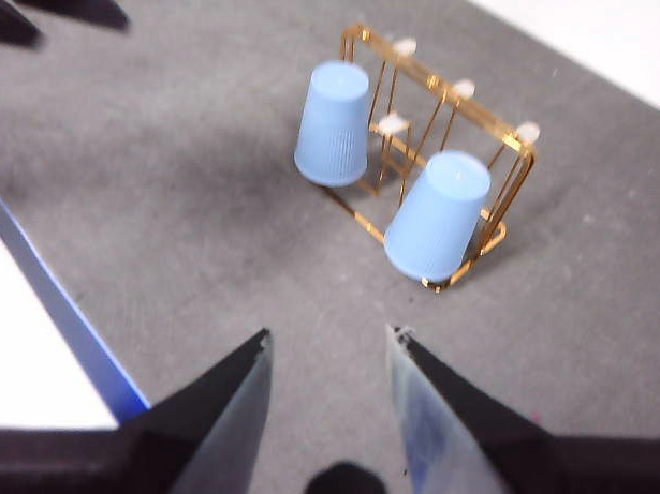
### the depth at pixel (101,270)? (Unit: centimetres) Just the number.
49.4

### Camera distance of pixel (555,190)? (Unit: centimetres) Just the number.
59.6

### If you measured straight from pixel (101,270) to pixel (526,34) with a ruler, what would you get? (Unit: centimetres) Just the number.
71.1

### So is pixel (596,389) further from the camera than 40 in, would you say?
nope

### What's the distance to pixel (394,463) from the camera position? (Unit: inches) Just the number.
16.4

